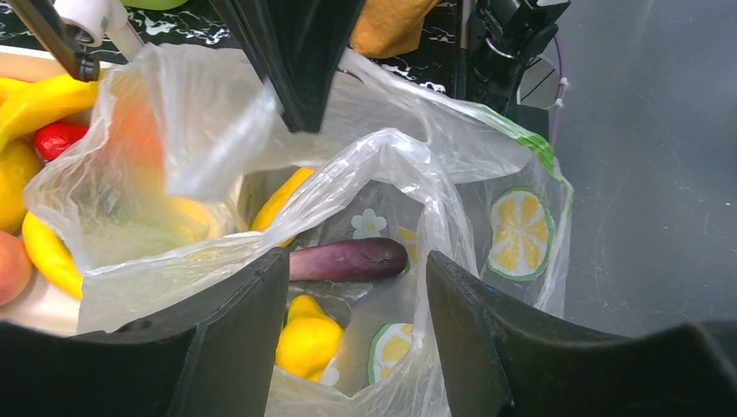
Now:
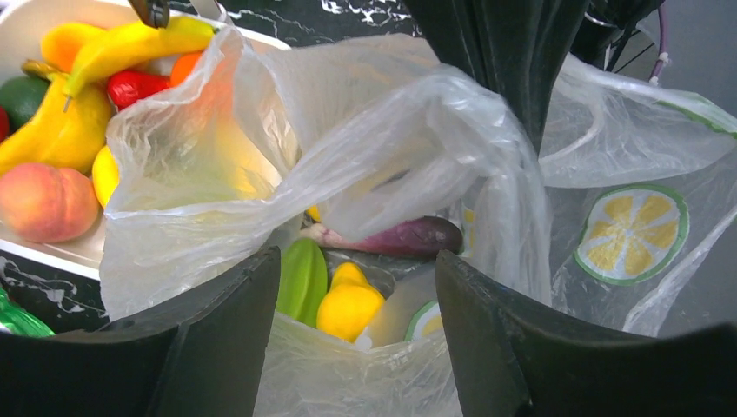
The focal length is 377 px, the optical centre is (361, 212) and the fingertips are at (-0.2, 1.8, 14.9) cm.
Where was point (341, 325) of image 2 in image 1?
[301, 360]
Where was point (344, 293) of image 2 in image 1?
[300, 326]
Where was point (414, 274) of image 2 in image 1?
[368, 299]
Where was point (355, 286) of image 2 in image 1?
[311, 318]
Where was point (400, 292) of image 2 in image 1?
[357, 319]
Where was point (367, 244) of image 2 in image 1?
[318, 271]
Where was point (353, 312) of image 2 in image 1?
[311, 345]
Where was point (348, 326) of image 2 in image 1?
[308, 360]
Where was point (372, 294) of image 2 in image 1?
[329, 325]
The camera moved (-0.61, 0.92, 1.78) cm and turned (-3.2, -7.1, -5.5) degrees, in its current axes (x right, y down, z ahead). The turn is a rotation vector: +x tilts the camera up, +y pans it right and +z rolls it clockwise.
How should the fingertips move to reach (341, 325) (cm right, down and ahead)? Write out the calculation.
In image 1: (301, 360)
Lens distortion: small
Corrected for the turn = (301, 360) rotated by (3.2, 7.1, 5.5) degrees = (336, 330)
Parallax in x = 336 − 341 = -5 px, too small to triangulate
Estimated depth ≈ 33.0 cm
Right of the camera = (x − centre x) × depth ÷ focal length = (341 − 361) × 33.0 ÷ 377 = -1.8 cm
Down from the camera = (y − centre y) × depth ÷ focal length = (325 − 212) × 33.0 ÷ 377 = 9.9 cm
From the fingertips = (right, down, depth) − fingertips = (-1.8, 9.9, 33.0) − (-0.2, 1.8, 14.9) = (-1.6, 8.1, 18.1) cm
Would closing now pinch that exact spot? no
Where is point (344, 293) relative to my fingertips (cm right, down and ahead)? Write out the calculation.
In image 1: (300, 326)
Lens distortion: small
Corrected for the turn = (300, 326) rotated by (3.2, 7.1, 5.5) degrees = (338, 298)
Parallax in x = 338 − 344 = -6 px, too small to triangulate
Estimated depth ≈ 34.0 cm
Right of the camera = (x − centre x) × depth ÷ focal length = (344 − 361) × 34.0 ÷ 377 = -1.5 cm
Down from the camera = (y − centre y) × depth ÷ focal length = (293 − 212) × 34.0 ÷ 377 = 7.3 cm
From the fingertips = (right, down, depth) − fingertips = (-1.5, 7.3, 34.0) − (-0.2, 1.8, 14.9) = (-1.3, 5.5, 19.1) cm
Would closing now pinch that exact spot? no
